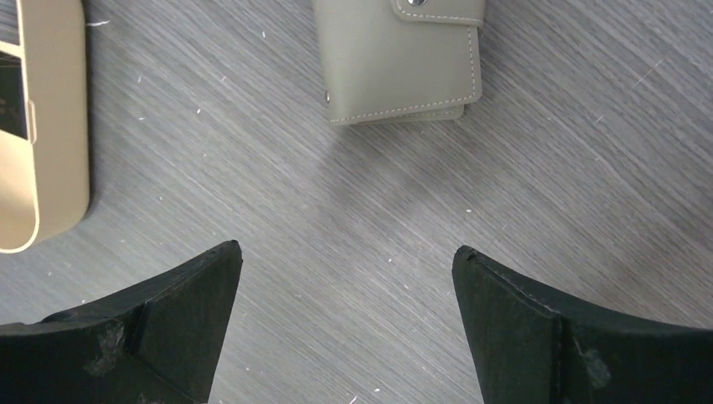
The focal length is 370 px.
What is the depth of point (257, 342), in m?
0.28
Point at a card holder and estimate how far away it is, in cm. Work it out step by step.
Location: (397, 44)
Edge pixels: (322, 62), (479, 62)
Size in the image = 479 - 322 = 157 px
Real size: about 7.8 cm
Depth = focal length * real size / size in the image = 370 * 7.8 / 157 = 18.4 cm
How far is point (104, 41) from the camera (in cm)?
22.2
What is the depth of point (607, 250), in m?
0.20
